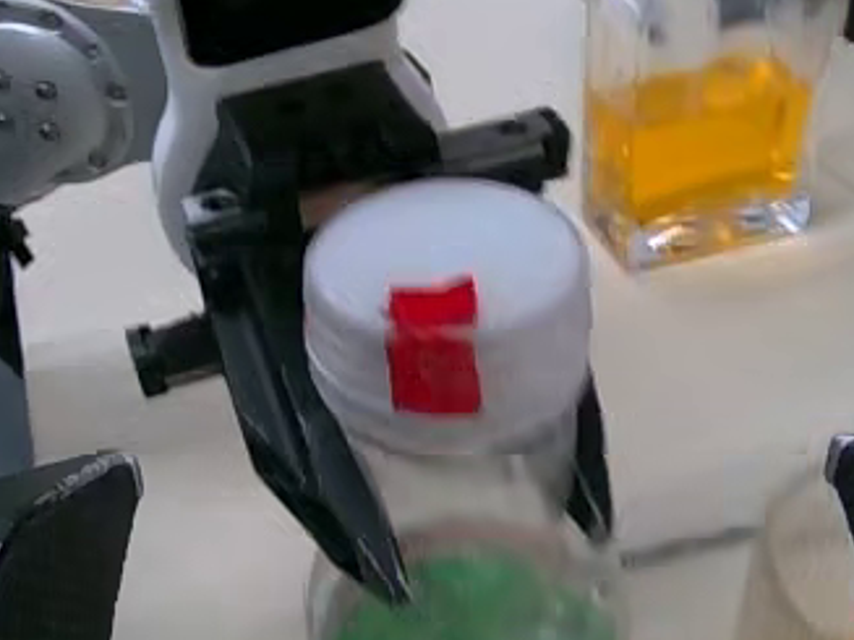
Operator: Can you tell whether the white cap located at (479, 367) is broader than 0.64 in? Return a boolean.
Robot: True
